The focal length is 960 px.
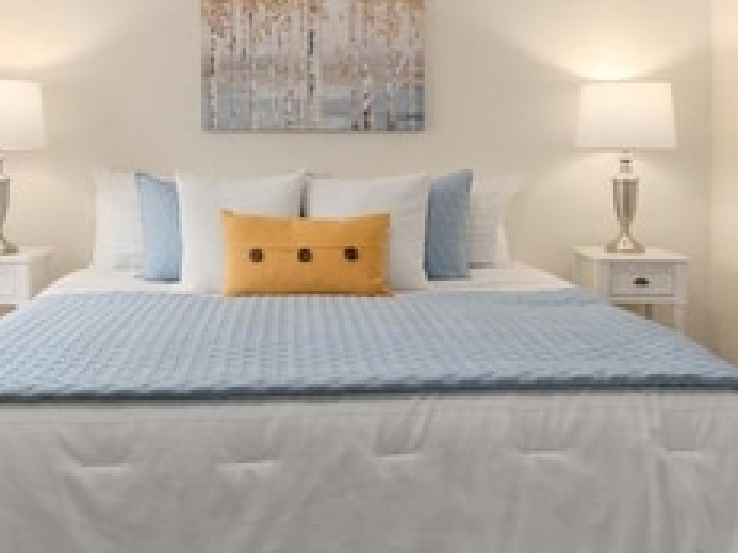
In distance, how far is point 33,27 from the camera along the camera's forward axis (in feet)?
12.4

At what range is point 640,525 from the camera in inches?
77.5

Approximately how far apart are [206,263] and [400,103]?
1.15 meters

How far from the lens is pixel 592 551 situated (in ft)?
6.43

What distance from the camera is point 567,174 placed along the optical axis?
13.0 ft

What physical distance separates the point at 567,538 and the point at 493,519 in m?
0.14

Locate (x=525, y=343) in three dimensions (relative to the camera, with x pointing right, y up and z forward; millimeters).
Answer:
(354, -143, 2272)

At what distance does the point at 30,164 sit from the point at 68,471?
2276mm

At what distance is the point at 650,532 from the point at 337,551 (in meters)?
0.60

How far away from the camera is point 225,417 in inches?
75.5

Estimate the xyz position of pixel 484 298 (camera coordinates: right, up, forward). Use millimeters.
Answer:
(334, -53, 2906)

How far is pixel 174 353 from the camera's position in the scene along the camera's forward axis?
2179mm

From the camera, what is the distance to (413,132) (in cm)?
389

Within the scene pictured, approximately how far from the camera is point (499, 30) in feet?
12.7

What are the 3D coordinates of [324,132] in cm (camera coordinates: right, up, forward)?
(-19, 60, 388)

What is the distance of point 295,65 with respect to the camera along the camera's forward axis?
3.82 m

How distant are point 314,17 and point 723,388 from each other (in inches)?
93.2
